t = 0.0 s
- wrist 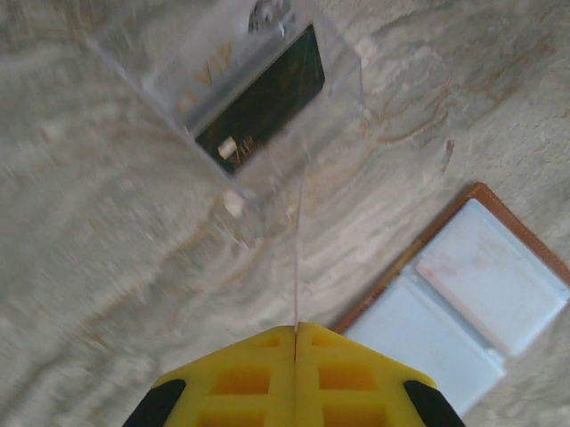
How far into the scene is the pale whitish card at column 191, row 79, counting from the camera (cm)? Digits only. 18.9
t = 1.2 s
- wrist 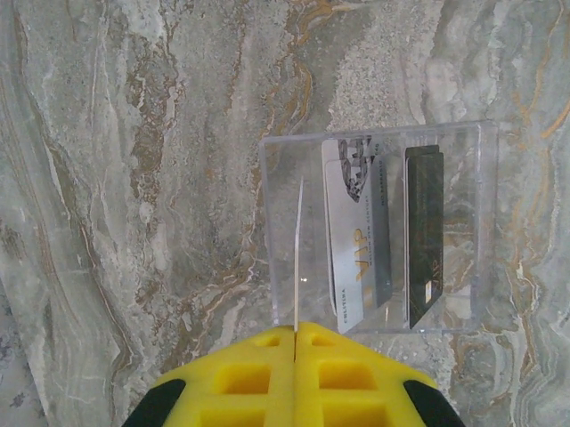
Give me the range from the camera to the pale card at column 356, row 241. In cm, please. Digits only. 17.9
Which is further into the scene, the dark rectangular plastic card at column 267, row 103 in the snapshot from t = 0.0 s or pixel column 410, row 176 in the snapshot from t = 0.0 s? pixel column 410, row 176 in the snapshot from t = 0.0 s
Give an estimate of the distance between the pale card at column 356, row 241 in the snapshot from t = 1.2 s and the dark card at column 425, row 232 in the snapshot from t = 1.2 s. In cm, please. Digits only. 3.7
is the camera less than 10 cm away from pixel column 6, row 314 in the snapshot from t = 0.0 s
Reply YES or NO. NO.
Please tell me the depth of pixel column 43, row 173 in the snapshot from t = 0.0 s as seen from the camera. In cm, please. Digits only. 23.5
